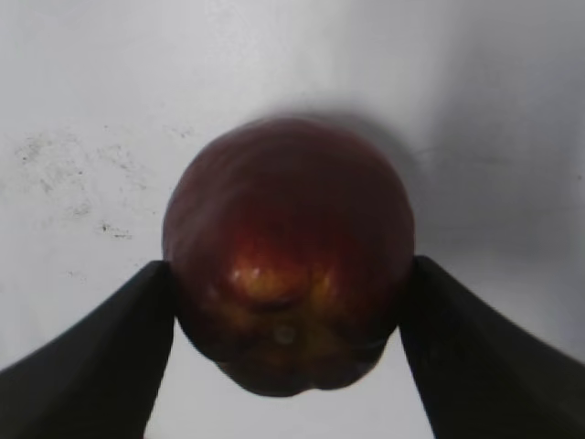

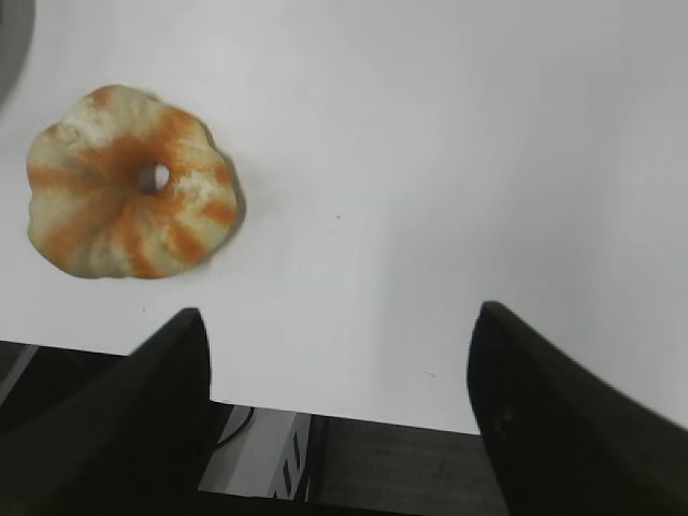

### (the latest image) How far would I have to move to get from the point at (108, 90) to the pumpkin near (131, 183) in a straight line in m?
0.048 metres.

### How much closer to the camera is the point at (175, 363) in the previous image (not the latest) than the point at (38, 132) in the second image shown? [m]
0.105 metres.

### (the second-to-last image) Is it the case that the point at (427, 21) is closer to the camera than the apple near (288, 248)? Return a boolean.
False

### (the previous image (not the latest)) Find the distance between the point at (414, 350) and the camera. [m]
0.114 metres.

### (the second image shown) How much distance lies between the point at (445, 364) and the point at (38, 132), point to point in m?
0.273 metres.

